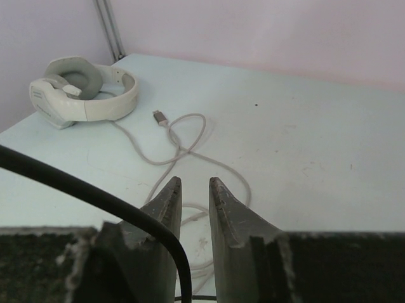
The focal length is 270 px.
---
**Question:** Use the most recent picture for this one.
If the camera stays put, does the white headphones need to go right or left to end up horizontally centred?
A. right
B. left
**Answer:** A.

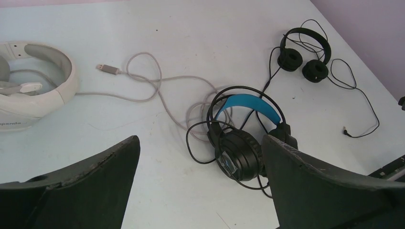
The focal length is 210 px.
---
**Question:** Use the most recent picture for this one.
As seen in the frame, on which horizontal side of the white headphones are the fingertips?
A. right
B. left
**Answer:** A.

